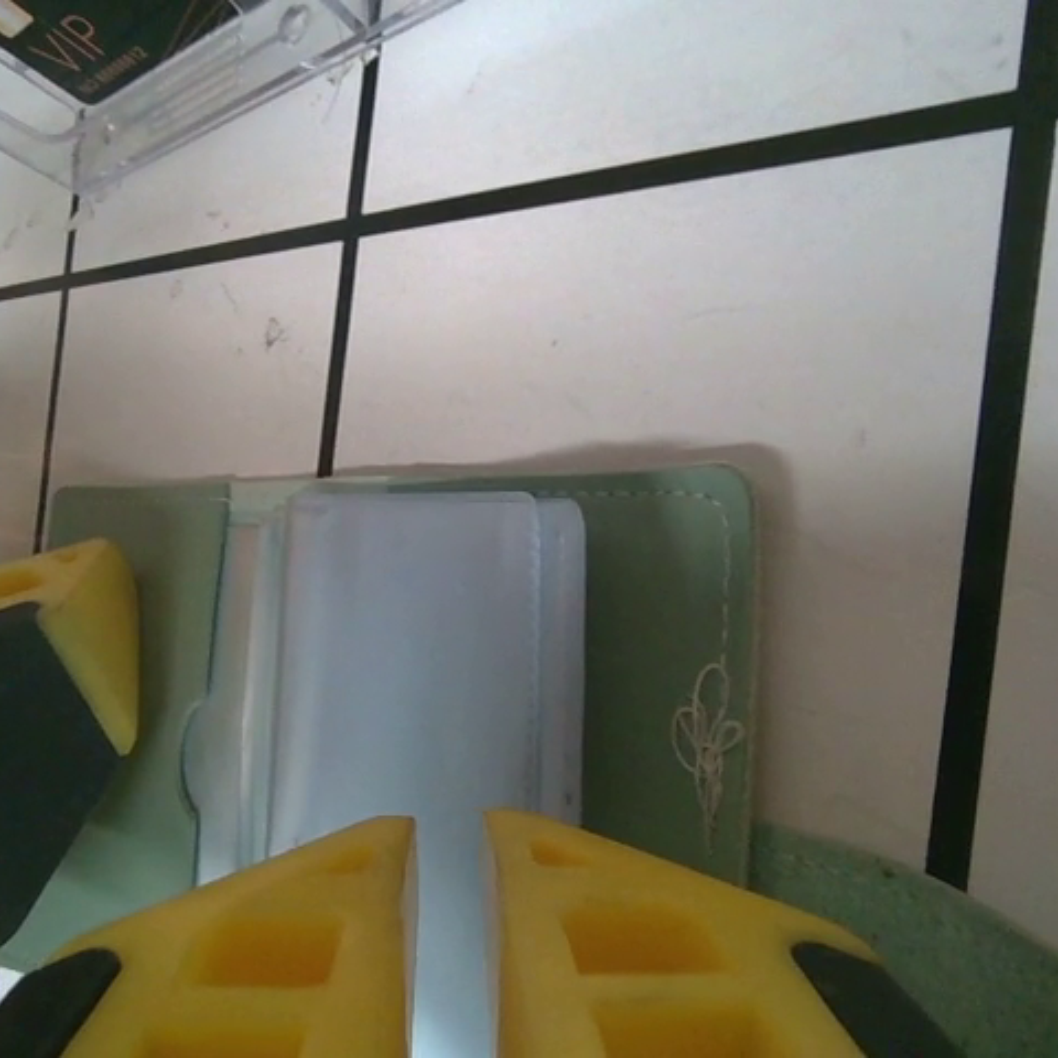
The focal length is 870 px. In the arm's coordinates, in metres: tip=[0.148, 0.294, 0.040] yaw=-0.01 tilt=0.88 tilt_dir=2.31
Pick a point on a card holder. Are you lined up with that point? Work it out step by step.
Card holder: at (662, 640)
Spot straight below the gripper: (584, 819)
Gap right in the picture ≈ 0.012 m
Gap up in the picture ≈ 0.023 m
Picture right, in the arm's axes = (cos(yaw), sin(yaw)) = (cos(-0.01), sin(-0.01)) = (1.000, -0.010)
Picture up, in the arm's axes = (-sin(yaw), cos(yaw)) = (0.010, 1.000)
Move = gap right * picture right + gap up * picture up = 0.012 * (1.000, -0.010) + 0.023 * (0.010, 1.000) = (0.012, 0.023) m
New position = tip + move = (0.148, 0.294) + (0.012, 0.023) = (0.160, 0.317) m
Length of the move = sqrt(0.012^2 + 0.023^2) = 0.026 m
Lined up (within 0.02 m)? 0.026 >= 0.02, so no
